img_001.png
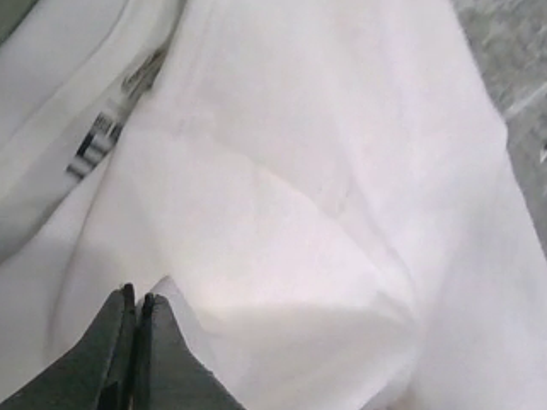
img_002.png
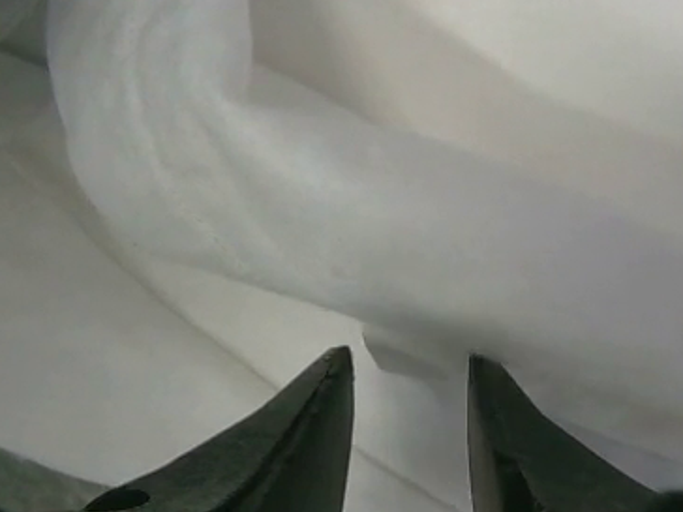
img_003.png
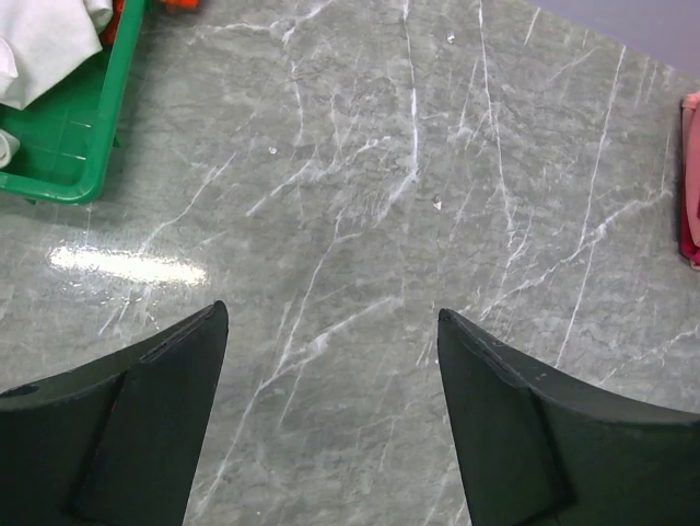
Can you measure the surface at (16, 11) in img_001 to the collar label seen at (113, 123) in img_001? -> ~45 millimeters
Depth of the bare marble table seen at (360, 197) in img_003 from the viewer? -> ~418 millimeters
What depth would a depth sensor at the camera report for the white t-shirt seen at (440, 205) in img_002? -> ~136 millimeters
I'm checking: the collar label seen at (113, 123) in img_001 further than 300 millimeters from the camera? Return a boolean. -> false
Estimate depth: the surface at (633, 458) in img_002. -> ~155 millimeters
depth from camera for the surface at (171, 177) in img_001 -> ~212 millimeters
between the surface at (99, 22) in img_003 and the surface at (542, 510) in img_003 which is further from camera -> the surface at (99, 22) in img_003
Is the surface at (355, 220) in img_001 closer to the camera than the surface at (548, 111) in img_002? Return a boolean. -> false
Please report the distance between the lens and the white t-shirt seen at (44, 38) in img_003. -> ~296 millimeters
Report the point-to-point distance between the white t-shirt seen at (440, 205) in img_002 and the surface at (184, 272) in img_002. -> ~78 millimeters
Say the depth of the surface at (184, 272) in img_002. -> ~187 millimeters
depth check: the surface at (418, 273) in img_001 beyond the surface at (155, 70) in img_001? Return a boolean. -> true
